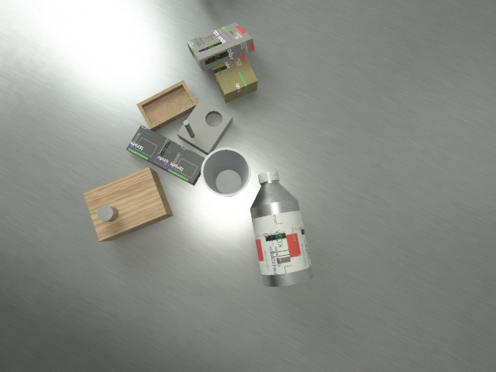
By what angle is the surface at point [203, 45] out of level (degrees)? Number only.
30
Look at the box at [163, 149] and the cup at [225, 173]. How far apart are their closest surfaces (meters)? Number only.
0.020
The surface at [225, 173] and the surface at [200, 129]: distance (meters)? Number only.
0.078
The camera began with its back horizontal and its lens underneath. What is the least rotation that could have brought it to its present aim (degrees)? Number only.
9
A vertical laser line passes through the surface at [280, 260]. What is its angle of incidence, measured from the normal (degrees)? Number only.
16
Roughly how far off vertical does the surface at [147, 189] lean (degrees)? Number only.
90
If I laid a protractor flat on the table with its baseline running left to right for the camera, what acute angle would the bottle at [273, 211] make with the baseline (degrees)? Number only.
80
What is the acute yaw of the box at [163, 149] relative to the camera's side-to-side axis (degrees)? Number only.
28
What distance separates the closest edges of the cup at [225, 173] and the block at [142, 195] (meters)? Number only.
0.070
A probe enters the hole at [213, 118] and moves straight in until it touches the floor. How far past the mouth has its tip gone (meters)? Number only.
0.010
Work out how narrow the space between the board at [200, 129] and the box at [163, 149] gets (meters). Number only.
0.008
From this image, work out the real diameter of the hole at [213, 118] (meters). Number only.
0.026
